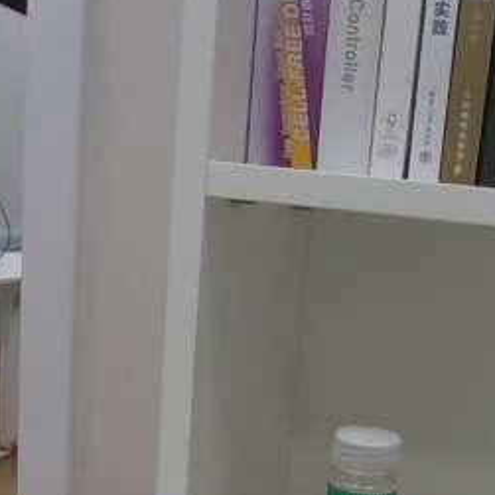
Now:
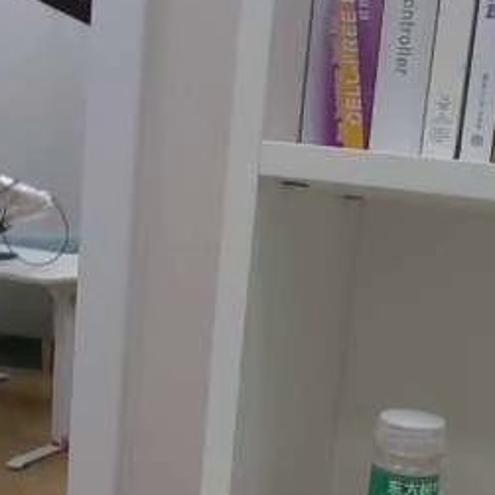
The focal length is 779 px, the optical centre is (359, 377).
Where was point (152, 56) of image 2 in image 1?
[92, 63]
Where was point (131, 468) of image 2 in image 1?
[82, 483]
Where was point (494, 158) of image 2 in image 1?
[442, 175]
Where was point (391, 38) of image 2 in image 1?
[337, 53]
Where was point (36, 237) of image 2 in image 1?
out of view
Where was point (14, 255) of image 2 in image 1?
out of view
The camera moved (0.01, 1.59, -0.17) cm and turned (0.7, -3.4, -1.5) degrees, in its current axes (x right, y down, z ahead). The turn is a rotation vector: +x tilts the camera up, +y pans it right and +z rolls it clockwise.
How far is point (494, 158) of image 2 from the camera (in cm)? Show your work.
Match in image 1: (442, 175)
Lens distortion: small
Corrected for the turn = (442, 175) rotated by (-0.7, 3.4, 1.5) degrees = (494, 186)
Parallax in y = 186 - 158 = 28 px
Pixels from centre = 186 - 377 = -191 px
Depth = (focal length * move down - pixels from centre * move ahead) / parallax = (779 * 1.59 - (-191) * (-0.17)) / 28 = (1238.61 - 32.47) / 28 = 1206.14 / 28 = 43.1 cm
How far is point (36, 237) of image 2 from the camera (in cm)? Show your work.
Match in image 1: out of view, so can't triangulate
Depth ≈ 296.4 cm
